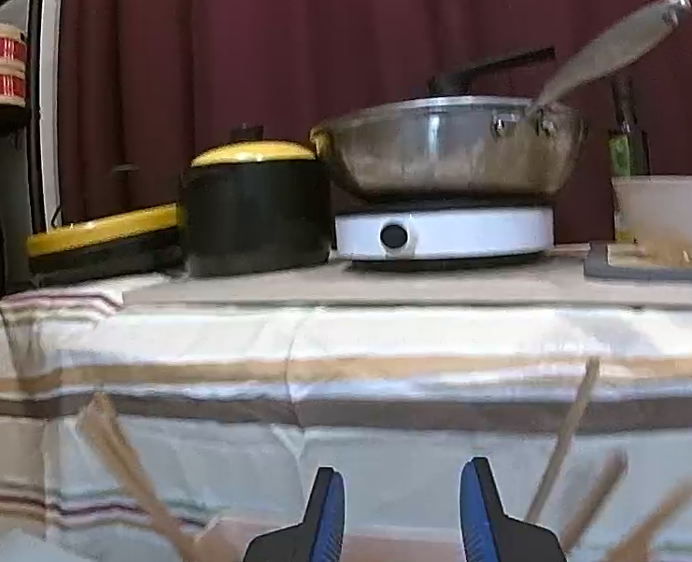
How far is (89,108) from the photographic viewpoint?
1153 mm

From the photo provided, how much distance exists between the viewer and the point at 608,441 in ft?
1.23

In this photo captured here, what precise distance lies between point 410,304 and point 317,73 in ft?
2.25

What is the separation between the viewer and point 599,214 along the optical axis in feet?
2.76

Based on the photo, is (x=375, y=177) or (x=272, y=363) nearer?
(x=272, y=363)

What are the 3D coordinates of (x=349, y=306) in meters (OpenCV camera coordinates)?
(0.004, 0.025, 0.552)

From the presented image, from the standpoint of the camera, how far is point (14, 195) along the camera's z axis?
3.495 feet

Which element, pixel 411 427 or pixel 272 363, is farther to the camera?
pixel 272 363

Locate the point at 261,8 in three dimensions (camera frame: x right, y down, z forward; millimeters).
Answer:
(-177, -549, 1054)

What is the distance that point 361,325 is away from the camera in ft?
1.67

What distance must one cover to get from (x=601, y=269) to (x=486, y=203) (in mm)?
136

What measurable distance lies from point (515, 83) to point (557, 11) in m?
0.15

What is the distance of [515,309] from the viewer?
47.8cm

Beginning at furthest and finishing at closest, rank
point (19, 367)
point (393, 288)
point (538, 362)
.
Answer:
1. point (19, 367)
2. point (393, 288)
3. point (538, 362)

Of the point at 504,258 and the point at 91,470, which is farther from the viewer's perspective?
the point at 91,470

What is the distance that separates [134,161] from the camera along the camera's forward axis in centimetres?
117.7

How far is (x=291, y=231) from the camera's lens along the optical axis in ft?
2.42

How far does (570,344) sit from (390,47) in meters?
0.73

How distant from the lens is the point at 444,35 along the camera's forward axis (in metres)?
0.95

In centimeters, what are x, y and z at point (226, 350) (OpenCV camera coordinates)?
(-11.5, 6.5, 53.7)

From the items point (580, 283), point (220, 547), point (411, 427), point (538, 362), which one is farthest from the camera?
point (580, 283)

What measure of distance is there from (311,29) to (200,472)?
2.772 ft

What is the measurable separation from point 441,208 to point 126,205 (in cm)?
87.8
